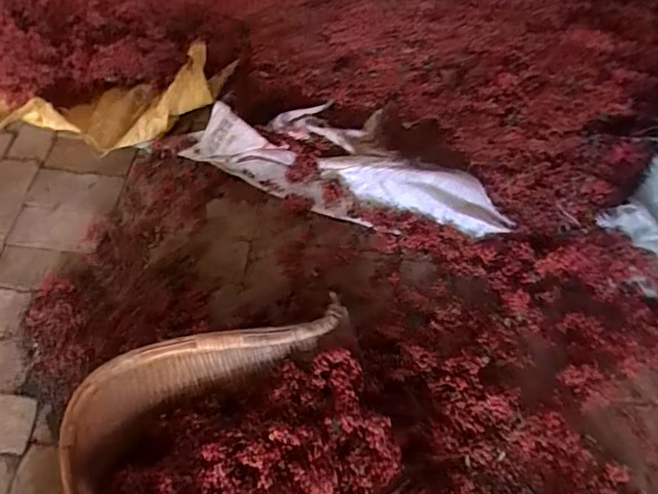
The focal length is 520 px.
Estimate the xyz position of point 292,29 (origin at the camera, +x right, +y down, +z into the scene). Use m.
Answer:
(-0.097, -0.576, 1.365)

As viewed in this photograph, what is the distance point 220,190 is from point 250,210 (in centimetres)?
9.7

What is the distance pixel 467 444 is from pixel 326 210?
589 millimetres

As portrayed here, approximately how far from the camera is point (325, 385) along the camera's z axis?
944 millimetres

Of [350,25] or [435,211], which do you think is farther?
[350,25]

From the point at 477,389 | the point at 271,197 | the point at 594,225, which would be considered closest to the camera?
the point at 477,389

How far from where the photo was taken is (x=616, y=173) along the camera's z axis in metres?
1.115

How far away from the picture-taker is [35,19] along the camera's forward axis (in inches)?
56.94

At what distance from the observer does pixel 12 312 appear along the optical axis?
44.89 inches

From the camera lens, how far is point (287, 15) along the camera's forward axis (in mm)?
1368

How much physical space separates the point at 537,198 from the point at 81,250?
1.059m

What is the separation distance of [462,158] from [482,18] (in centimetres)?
35.7

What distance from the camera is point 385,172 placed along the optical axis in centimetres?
118.5

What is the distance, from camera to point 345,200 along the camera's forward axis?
1228mm

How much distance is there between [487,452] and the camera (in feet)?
3.093

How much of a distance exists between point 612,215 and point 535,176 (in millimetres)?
174

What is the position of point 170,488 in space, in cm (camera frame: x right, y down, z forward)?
(-26.0, 39.6, 84.5)

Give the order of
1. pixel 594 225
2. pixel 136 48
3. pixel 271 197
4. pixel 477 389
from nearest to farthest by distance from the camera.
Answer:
1. pixel 477 389
2. pixel 594 225
3. pixel 271 197
4. pixel 136 48

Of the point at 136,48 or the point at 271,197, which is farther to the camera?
the point at 136,48

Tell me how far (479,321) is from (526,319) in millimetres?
94

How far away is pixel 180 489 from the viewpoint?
0.851 metres

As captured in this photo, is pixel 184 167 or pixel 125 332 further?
pixel 184 167

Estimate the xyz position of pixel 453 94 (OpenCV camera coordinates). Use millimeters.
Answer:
(297, -361, 1225)
